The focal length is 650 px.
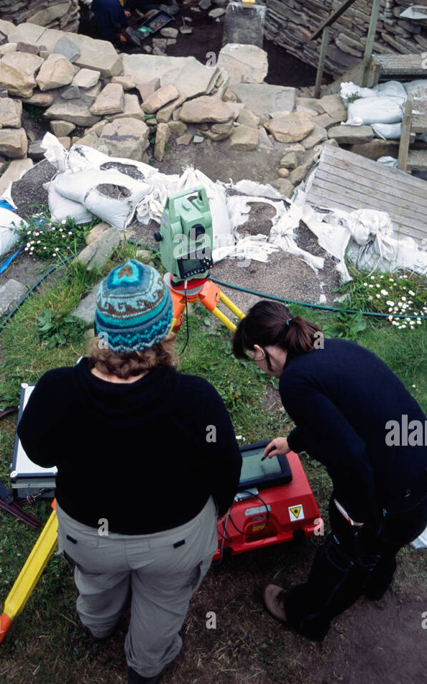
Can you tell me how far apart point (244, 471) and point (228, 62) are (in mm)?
5481

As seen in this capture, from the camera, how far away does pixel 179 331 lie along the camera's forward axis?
3.83 meters

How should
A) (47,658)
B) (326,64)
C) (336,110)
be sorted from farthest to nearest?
(326,64), (336,110), (47,658)

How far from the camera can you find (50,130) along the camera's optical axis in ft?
17.7

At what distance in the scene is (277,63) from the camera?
8.73 m

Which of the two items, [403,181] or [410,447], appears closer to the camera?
[410,447]

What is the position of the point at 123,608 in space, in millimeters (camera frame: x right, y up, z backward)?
(-363, -1066, -2746)

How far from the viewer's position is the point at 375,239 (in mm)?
4347

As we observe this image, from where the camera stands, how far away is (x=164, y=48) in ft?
27.0

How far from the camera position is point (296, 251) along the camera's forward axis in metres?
4.35

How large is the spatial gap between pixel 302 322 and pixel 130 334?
658mm

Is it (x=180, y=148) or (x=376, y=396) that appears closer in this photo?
(x=376, y=396)

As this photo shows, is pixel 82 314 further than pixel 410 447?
Yes

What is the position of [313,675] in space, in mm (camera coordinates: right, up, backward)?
(404, -1339, -2779)

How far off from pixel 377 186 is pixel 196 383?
3.46 meters

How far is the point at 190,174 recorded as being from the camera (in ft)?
14.8

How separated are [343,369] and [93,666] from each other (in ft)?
5.32

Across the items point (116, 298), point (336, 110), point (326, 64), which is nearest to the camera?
point (116, 298)

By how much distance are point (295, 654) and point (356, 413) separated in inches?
50.8

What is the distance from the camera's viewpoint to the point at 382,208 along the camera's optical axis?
15.5 feet

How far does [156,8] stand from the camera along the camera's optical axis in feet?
27.5

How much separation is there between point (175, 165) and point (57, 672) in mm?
3754

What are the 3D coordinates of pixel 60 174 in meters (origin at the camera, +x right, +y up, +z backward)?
(-1.08, 1.18, -4.51)
